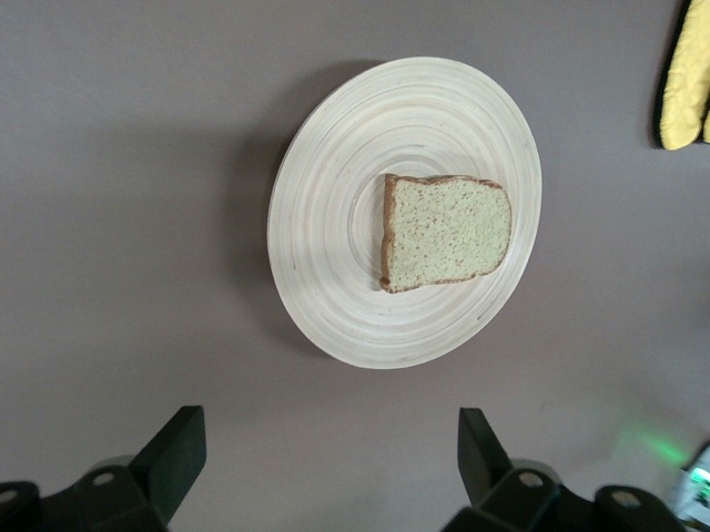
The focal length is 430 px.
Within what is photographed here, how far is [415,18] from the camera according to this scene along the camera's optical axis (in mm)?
398

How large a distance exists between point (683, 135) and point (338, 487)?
2.166 ft

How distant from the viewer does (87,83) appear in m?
0.303

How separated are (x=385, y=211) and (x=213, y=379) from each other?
9.23 inches

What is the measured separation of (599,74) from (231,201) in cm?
46.1

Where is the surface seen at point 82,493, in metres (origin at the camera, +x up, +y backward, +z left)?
(-0.053, -0.101, 0.065)

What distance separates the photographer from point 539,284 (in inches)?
22.92

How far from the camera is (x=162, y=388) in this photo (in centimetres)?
39.5

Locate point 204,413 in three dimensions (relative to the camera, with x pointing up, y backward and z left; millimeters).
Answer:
(-141, -422, 152)

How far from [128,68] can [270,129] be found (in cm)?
11.2

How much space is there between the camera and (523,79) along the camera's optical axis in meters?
0.471

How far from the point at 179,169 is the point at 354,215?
0.525 ft

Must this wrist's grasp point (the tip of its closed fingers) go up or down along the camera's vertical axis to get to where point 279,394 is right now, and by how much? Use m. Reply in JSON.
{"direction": "down", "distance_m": 0.068}

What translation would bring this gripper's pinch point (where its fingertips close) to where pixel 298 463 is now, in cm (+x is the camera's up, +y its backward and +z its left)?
(-16.0, -32.9, 5.8)

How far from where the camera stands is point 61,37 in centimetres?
28.9

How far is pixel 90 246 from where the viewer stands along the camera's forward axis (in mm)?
334

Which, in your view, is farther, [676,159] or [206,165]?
[676,159]

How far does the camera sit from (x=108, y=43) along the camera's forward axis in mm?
301

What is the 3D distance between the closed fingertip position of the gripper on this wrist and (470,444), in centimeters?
5.7

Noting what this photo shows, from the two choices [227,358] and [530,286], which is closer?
[227,358]

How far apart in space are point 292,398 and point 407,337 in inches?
5.54

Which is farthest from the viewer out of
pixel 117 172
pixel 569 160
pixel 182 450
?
pixel 569 160

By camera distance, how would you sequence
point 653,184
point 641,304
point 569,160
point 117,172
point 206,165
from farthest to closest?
point 641,304 > point 653,184 > point 569,160 > point 206,165 > point 117,172

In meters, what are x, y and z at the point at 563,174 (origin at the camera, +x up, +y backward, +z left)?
(0.122, -0.540, -0.258)

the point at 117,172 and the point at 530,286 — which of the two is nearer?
the point at 117,172

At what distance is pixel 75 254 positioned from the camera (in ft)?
1.087

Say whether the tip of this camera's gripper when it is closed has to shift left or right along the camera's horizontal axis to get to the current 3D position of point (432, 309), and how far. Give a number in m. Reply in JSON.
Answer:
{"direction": "right", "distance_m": 0.091}
